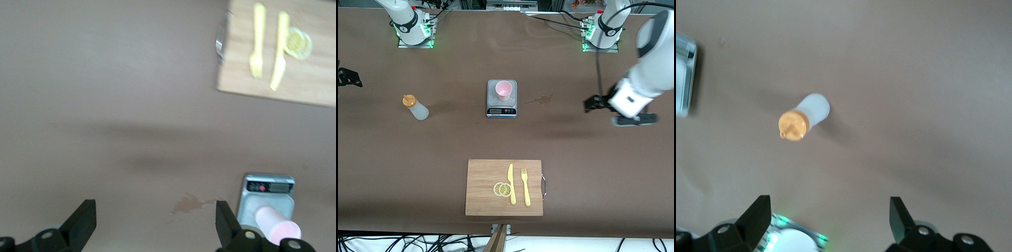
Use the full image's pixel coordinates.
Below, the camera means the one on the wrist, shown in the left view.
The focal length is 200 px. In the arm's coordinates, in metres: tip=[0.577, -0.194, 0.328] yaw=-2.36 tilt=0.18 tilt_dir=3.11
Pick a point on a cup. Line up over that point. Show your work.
Cup: pixel (278, 226)
Going straight down, the gripper lands at: (147, 124)
Offset right in the image ≈ 0.279 m
Offset up in the image ≈ -0.222 m
Image right, in the arm's axes = (cos(yaw), sin(yaw)) = (cos(-2.36), sin(-2.36)) = (-0.710, -0.704)
Image up, in the arm's axes = (-sin(yaw), cos(yaw)) = (0.704, -0.710)
Move = offset right × image right + offset up × image up = 0.279 × (-0.710, -0.704) + (-0.222) × (0.704, -0.710) = (-0.354, -0.039) m
Target = tip + move = (0.577, -0.194) + (-0.354, -0.039) = (0.223, -0.233) m
Distance to move = √((-0.354)² + (-0.039)²) = 0.356 m
Already lined up (within 0.02 m)? 0.356 ≥ 0.02, so no
